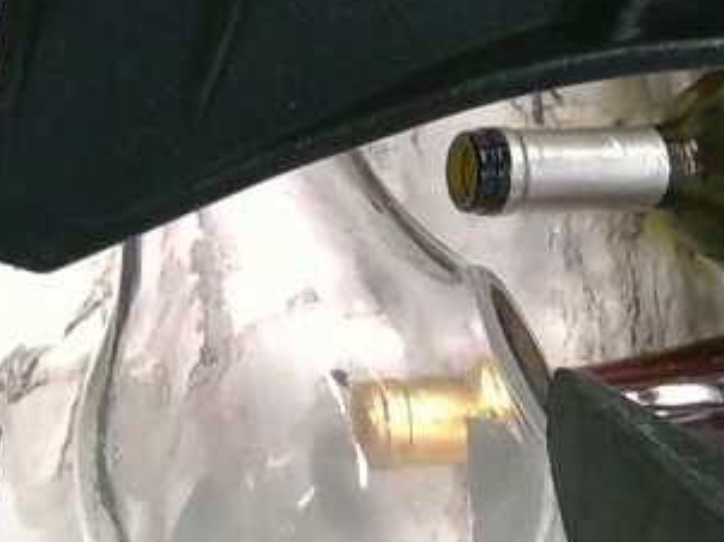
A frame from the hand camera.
How far away does point (574, 231) sit from the point where this was shot in cm?
37 cm
How much extra depth does point (660, 428) have over point (718, 39) in cm?
2 cm
From where this photo was taken, how far away is point (212, 118) in cm?
11 cm
